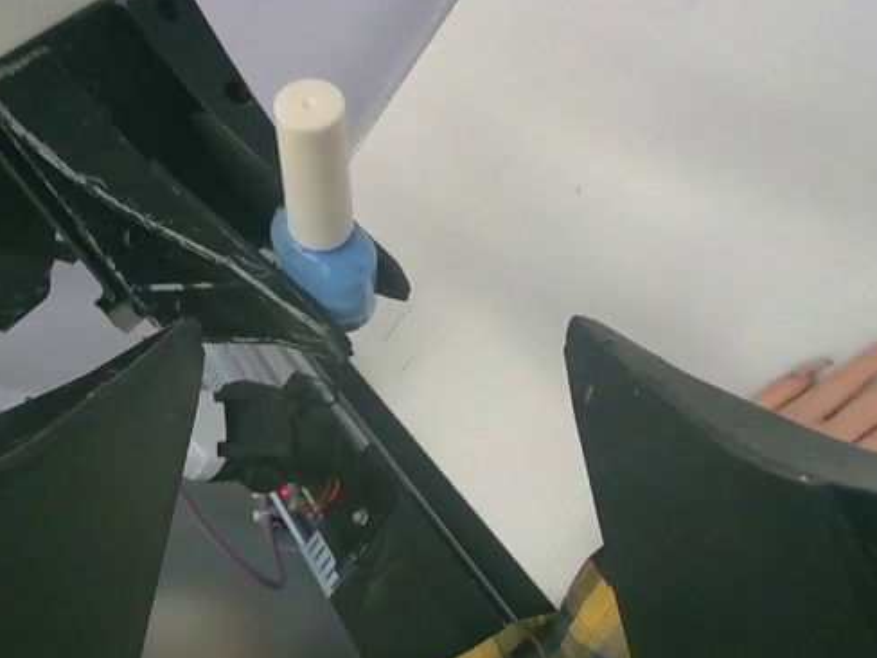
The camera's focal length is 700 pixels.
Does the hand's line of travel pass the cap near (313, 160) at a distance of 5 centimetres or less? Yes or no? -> yes
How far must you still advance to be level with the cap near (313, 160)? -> 1.0 inches
